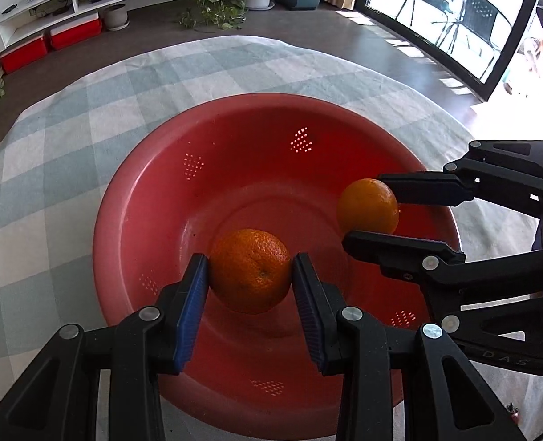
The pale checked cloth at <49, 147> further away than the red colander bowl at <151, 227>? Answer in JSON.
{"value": true}
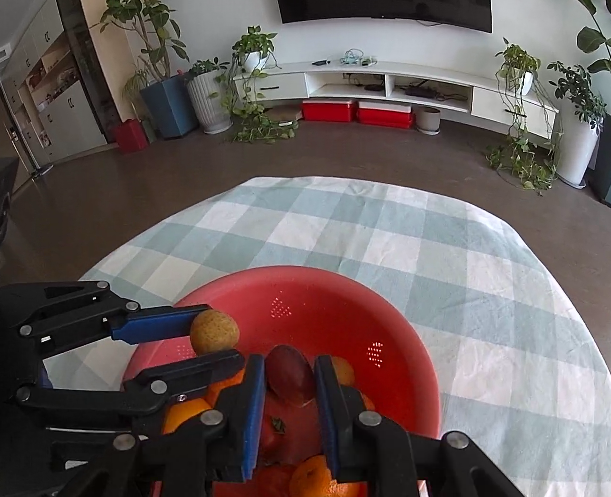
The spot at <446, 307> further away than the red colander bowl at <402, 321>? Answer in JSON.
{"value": true}
